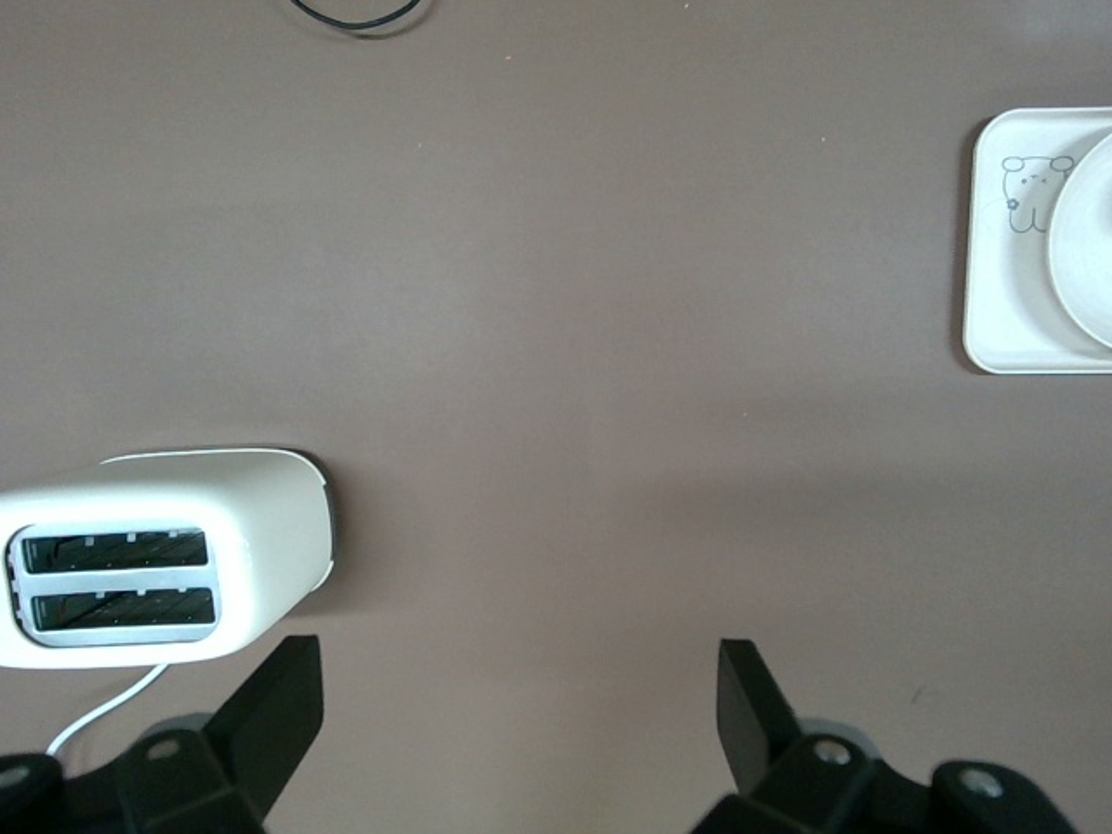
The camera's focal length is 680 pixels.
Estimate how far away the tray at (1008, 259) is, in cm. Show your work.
True size ≈ 22.1 cm
Edges: (1038, 110), (1038, 372)
Size in pixels = 372 - 110 = 262 px
Distance = focal length · true size / size in pixels = 680 · 22.1 / 262 = 57.4 cm
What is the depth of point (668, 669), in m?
0.625
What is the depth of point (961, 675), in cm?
62.3
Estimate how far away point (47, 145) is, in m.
0.576
